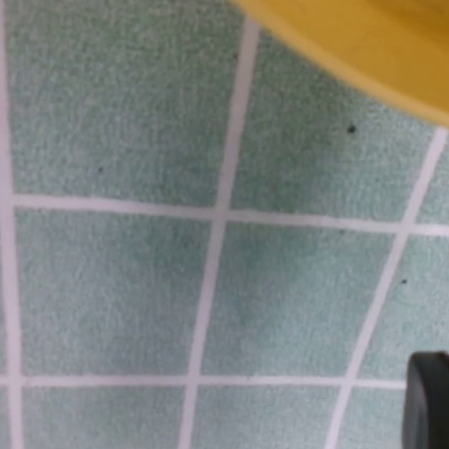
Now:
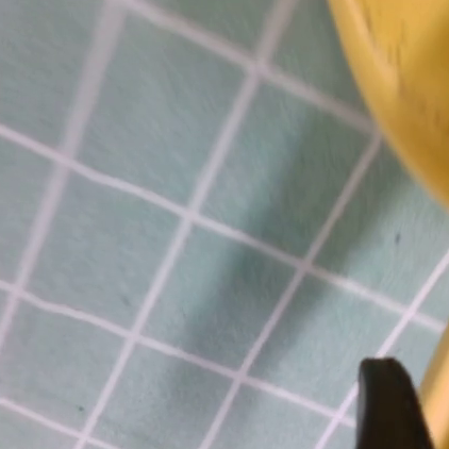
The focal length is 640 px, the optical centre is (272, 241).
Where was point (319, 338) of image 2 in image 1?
[284, 302]
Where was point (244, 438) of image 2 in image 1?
[230, 444]
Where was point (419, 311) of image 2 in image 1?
[420, 220]
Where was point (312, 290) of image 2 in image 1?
[247, 244]
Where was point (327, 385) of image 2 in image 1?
[317, 354]
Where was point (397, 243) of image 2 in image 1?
[353, 136]
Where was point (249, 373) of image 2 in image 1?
[203, 372]
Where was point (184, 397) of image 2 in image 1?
[127, 426]
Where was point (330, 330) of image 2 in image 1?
[295, 286]
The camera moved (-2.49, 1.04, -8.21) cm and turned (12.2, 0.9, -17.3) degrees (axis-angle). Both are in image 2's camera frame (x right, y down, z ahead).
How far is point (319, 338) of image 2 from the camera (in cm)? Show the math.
Same point in image 1: (284, 302)
Lens distortion: small
Corrected for the turn = (284, 302) rotated by (-12.2, -0.9, 17.3) degrees = (234, 442)
Parallax in y = 442 - 338 = 104 px
Pixels from centre = 442 - 241 = 201 px
Depth = (focal length * move down - pixels from centre * move ahead) / parallax = (640 * 1.04 - 201 * (-8.21)) / 104 = (665.6 - (-1650.21)) / 104 = 2315.81 / 104 = 22.3 cm
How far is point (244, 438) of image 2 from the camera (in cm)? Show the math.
Same point in image 1: (230, 444)
Lens distortion: small
Corrected for the turn = (230, 444) rotated by (-12.2, -0.9, 17.3) degrees = (130, 579)
Parallax in y = 579 - 438 = 141 px
Pixels from centre = 579 - 241 = 338 px
Depth = (focal length * move down - pixels from centre * move ahead) / parallax = (640 * 1.04 - 338 * (-8.21)) / 141 = (665.6 - (-2774.98)) / 141 = 3440.58 / 141 = 24.4 cm
